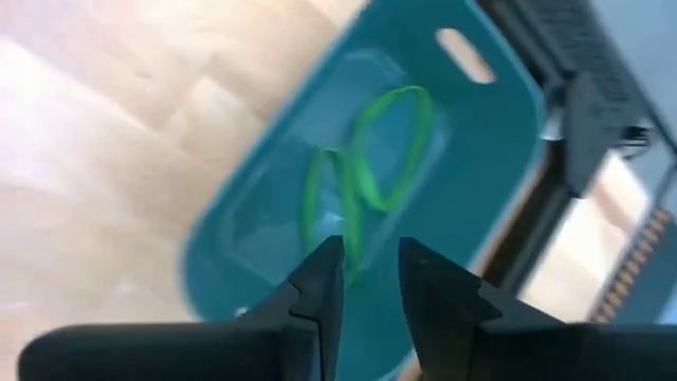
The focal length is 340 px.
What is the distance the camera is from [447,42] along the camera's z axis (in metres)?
0.160

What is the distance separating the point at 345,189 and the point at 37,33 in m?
0.145

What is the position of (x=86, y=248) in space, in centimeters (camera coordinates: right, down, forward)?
(-11.1, 2.4, 14.9)

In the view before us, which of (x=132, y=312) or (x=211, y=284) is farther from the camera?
(x=132, y=312)

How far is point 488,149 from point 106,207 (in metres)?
0.183

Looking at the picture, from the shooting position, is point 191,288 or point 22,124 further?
point 22,124

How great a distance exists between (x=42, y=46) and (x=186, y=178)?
0.073 meters

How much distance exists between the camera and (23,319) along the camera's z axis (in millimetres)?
144

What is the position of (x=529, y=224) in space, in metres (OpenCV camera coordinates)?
(0.124, 0.021, 0.226)

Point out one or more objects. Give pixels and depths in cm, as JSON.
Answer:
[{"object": "teal basket", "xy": [497, 159], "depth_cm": 17.1}]

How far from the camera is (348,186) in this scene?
186 mm

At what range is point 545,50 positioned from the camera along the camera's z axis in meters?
0.205

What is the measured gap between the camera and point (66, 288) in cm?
14.8

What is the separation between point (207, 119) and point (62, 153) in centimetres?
5.9

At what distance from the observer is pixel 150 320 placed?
0.163 metres

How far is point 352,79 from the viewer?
0.591 feet

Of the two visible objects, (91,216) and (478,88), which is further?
(478,88)

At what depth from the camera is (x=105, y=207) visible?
150 millimetres
